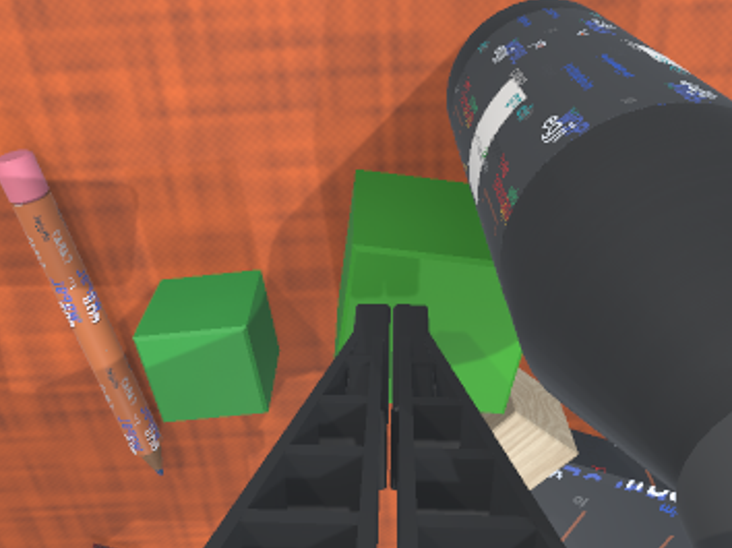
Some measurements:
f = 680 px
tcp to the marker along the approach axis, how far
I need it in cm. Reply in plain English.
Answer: 4.7 centimetres in the pointing direction.
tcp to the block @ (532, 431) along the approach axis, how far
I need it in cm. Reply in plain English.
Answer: 3.6 centimetres in the pointing direction.
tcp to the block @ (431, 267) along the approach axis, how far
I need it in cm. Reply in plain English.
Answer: 1.1 centimetres in the pointing direction.
